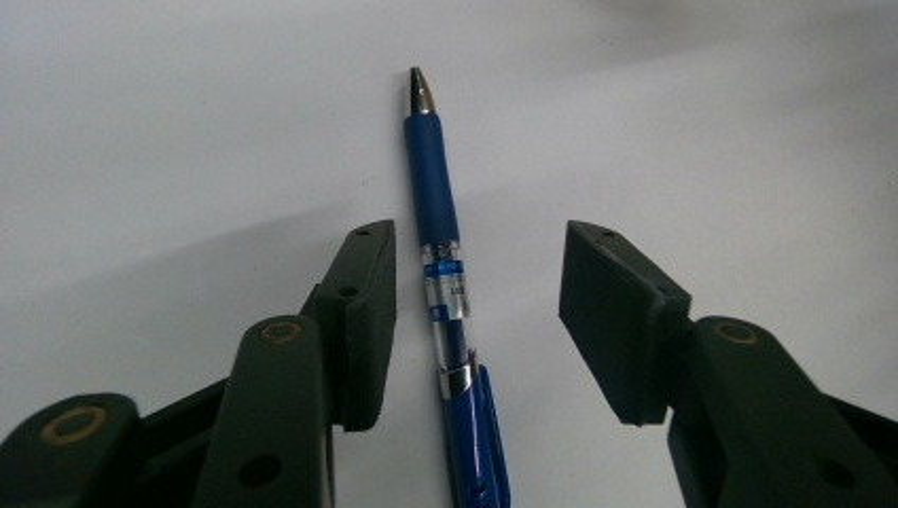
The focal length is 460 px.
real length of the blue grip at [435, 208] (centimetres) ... 3.7
